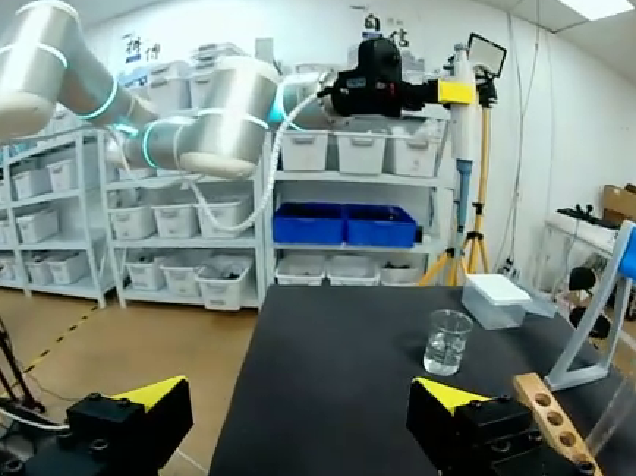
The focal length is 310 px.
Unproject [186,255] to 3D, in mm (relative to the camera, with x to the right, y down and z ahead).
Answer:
(-994, 117, 2203)

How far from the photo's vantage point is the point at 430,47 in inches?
78.79

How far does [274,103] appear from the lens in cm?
41.9

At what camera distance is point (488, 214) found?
2306 mm

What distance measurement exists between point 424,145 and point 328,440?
1652mm

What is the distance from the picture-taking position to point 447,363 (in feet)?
1.27

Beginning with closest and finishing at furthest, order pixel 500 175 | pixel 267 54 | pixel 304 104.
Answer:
pixel 304 104
pixel 267 54
pixel 500 175

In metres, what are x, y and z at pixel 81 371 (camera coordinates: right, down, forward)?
(-1.359, 0.725, 1.263)

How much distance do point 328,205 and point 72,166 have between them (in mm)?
2036

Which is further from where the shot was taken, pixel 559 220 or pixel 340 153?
pixel 559 220

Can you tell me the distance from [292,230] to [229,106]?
145.6 cm

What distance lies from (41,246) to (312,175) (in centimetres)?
243.1

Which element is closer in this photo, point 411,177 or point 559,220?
point 411,177

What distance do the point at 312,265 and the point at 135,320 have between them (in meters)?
1.35

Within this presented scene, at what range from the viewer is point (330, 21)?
197.2 centimetres

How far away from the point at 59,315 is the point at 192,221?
4.798 ft

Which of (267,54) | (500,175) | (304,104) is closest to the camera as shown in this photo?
(304,104)

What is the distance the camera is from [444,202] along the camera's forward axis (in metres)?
2.21

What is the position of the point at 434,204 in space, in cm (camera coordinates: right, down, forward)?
(87.5, -26.8, 221.3)

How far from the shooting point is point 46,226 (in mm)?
2092

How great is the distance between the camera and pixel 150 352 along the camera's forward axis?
60.64 inches

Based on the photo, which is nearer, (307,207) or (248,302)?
(248,302)

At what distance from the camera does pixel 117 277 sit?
2.00m
